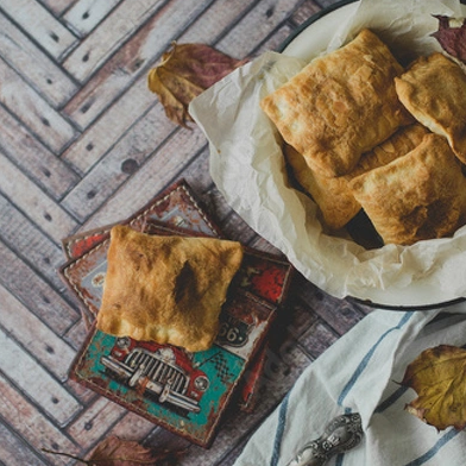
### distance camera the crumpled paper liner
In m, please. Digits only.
0.745

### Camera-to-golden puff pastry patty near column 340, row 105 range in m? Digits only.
0.714

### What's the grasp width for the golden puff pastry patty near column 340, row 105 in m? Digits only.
0.079

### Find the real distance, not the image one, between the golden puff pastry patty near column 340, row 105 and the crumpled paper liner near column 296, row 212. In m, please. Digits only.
0.074

